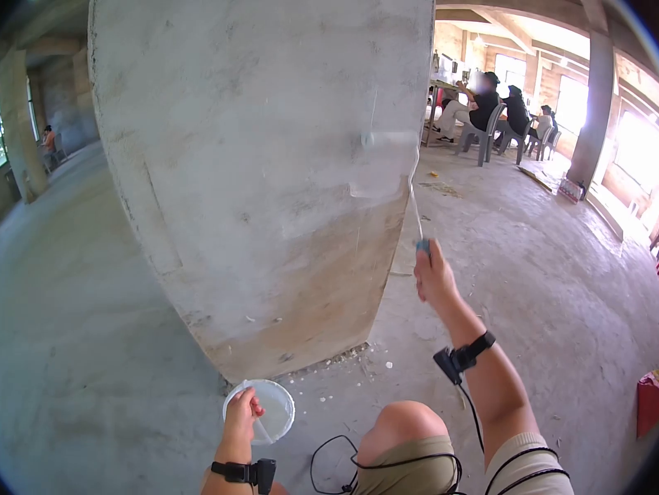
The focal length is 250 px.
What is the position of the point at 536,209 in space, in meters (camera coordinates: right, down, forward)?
(2.102, -0.392, 1.908)

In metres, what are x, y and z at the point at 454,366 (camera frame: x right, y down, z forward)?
(0.210, 0.194, 0.349)

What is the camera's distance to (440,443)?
1.031ft

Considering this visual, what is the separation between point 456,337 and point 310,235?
0.30 m

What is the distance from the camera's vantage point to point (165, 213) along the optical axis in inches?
11.65

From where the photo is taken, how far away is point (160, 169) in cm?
25.8

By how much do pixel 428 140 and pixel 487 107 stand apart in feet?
3.03

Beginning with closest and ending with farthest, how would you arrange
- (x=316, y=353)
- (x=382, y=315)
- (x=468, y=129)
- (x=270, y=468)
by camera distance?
1. (x=270, y=468)
2. (x=316, y=353)
3. (x=382, y=315)
4. (x=468, y=129)

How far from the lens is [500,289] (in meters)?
1.07

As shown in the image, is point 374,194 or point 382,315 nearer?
point 374,194

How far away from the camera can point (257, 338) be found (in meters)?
0.57

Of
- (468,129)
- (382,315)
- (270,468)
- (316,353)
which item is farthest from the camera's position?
(468,129)

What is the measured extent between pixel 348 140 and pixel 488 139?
10.195 ft

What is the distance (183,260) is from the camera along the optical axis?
35.5cm

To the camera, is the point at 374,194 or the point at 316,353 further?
the point at 316,353

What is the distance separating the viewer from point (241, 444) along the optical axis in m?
0.31

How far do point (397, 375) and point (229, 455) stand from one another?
0.67 metres

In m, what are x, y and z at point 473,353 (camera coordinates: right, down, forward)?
(0.218, 0.156, 0.312)

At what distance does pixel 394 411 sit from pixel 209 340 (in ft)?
1.37

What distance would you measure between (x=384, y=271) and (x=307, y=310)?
0.22 meters

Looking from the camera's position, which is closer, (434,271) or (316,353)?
(434,271)

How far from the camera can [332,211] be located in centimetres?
43.4

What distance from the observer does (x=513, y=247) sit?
1407 millimetres
